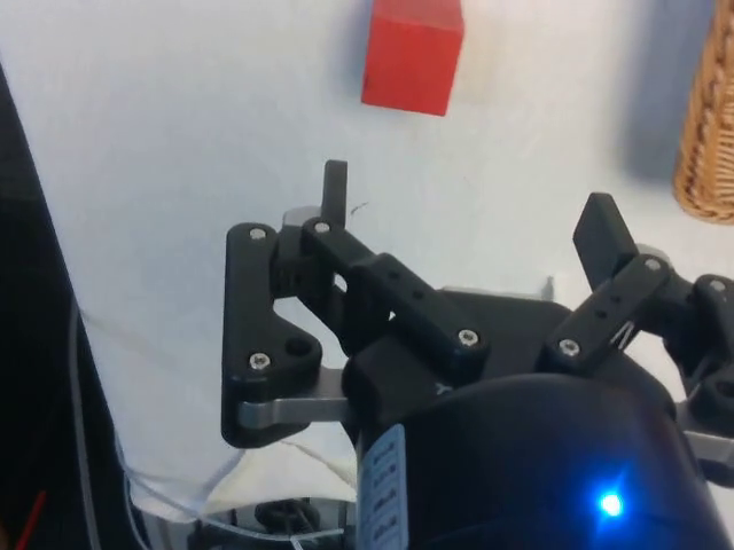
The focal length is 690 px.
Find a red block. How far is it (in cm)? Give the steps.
Position in the image: (412, 59)
Edge pixels: (367, 46), (458, 59)
Size in the image = √((458 − 367)² + (59 − 46)²) = 92 px
True size ≈ 4.9 cm
Depth = focal length × true size / size in the image = 690 × 4.9 / 92 = 36.8 cm
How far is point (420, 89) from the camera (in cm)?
38.6
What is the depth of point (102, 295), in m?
0.564
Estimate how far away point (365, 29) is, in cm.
41.4
